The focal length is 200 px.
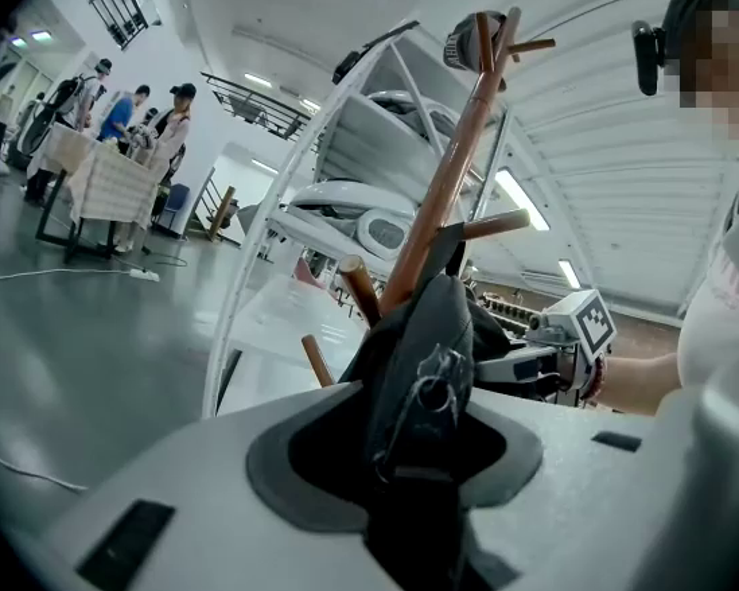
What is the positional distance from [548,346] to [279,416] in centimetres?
26.6

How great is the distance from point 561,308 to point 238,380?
131.2 centimetres

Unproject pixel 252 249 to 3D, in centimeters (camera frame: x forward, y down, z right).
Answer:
(43.0, -10.2, -26.9)

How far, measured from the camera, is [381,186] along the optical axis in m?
1.00

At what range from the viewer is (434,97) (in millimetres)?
660

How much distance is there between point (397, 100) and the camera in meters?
0.50

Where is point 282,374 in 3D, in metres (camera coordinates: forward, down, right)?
(1.228, 0.509, -0.563)

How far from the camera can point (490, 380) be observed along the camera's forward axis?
0.18 metres

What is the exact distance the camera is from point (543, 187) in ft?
5.78

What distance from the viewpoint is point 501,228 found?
0.16 meters

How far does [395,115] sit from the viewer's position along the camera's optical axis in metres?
0.51

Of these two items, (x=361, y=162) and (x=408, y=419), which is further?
(x=361, y=162)

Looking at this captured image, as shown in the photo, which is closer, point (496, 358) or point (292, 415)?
point (292, 415)

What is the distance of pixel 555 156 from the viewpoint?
4.414 feet

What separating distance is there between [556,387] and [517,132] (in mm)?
2296

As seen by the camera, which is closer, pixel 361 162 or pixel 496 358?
pixel 496 358

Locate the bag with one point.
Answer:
(426, 349)
